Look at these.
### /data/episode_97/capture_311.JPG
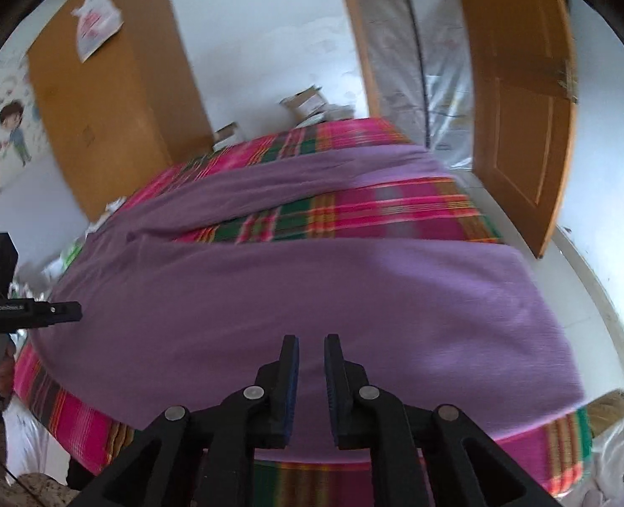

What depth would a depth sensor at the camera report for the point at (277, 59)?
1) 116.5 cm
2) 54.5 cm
1
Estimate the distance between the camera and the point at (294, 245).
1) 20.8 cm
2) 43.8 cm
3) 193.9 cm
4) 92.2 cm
1
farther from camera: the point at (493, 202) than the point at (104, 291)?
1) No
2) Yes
2
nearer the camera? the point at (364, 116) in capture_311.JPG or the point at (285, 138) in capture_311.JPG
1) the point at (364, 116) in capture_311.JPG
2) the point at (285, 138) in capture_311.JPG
2
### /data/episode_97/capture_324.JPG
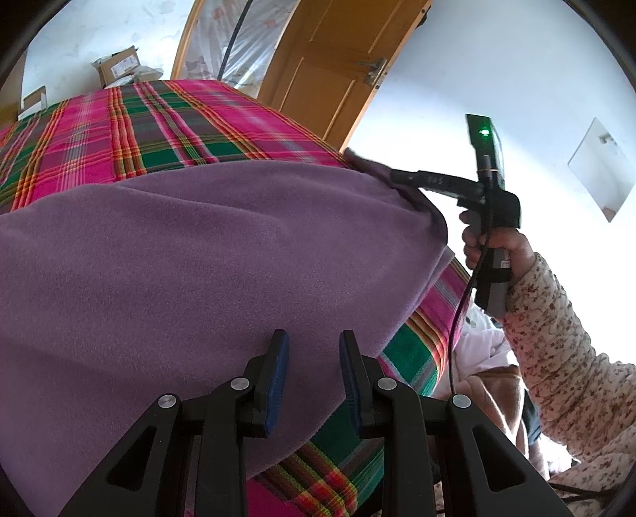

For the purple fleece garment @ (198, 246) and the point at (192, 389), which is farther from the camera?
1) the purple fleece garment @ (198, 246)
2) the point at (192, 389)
1
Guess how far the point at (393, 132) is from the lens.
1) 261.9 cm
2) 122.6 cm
2
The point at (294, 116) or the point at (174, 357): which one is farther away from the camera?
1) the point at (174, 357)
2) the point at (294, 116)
2
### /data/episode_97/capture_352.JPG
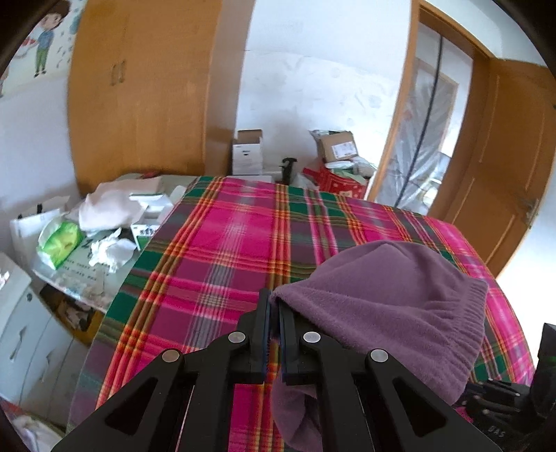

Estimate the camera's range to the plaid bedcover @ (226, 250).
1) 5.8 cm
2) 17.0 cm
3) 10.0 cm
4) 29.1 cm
4
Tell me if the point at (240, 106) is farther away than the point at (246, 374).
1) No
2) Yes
2
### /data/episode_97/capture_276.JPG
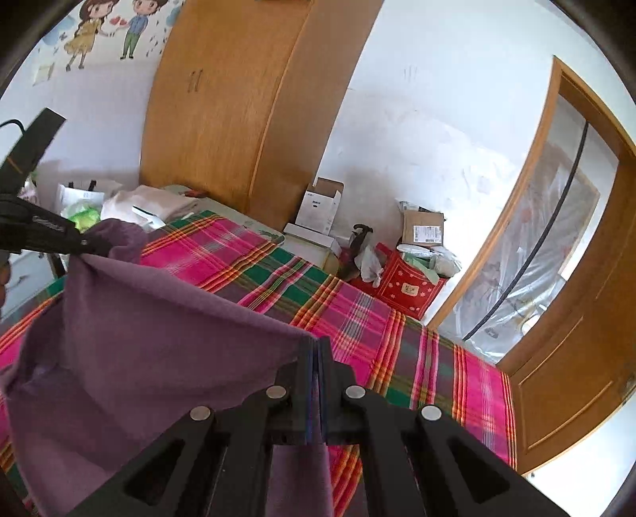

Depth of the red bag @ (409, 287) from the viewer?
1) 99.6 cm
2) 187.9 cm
1
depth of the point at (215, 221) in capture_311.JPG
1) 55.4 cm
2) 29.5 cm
2
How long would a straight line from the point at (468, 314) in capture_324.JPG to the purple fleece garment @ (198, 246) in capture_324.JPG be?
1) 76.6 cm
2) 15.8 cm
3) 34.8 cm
1
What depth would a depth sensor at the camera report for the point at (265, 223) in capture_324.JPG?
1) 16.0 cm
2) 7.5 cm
1
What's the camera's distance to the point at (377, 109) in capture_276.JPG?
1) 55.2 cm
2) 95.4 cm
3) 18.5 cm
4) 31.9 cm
2
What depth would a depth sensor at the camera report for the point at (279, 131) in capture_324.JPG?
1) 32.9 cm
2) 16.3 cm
1
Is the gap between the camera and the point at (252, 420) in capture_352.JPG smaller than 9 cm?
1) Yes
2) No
2
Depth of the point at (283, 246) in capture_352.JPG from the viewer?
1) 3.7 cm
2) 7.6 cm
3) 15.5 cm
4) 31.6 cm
4
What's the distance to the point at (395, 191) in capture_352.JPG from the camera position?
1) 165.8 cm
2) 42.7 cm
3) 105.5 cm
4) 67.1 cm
1
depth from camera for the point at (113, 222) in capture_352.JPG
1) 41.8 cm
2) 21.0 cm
1
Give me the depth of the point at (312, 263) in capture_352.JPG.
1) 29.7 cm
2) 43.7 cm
1
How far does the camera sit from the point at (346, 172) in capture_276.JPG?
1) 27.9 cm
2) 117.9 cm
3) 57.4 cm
2
